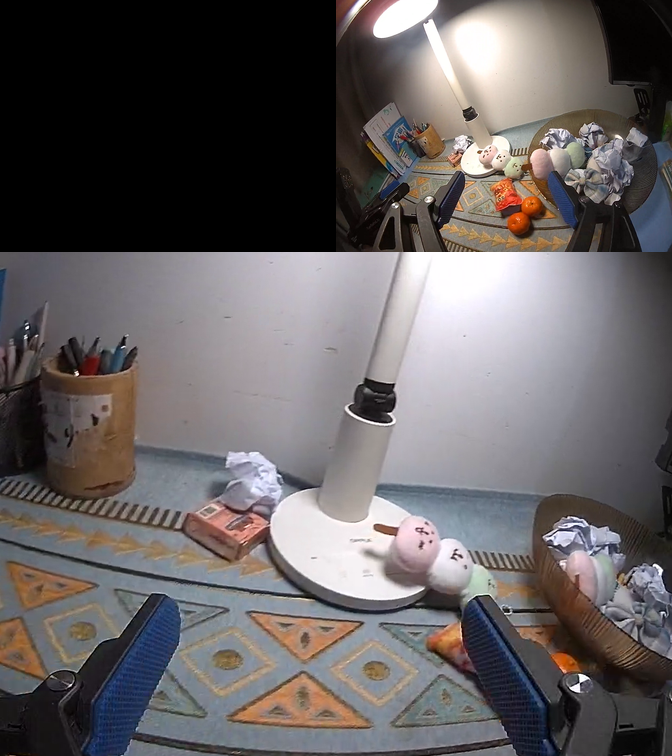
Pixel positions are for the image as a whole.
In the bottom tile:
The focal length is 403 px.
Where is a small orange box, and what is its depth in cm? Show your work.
Location: (226, 534)
Edges: (187, 514), (258, 544)
Size in the image = sqrt((258 - 187)^2 + (544 - 514)^2) = 77 px
Physical size ≈ 6.6 cm
Depth = focal length * physical size / size in the image = 403 * 6.6 / 77 = 34.5 cm
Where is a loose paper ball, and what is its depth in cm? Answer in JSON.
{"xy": [252, 478], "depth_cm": 34.0}
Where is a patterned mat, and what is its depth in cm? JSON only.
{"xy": [125, 590], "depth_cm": 26.4}
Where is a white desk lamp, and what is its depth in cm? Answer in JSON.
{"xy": [408, 314], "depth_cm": 28.8}
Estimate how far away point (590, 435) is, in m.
0.430
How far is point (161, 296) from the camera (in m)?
0.336
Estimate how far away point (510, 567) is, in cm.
38.9
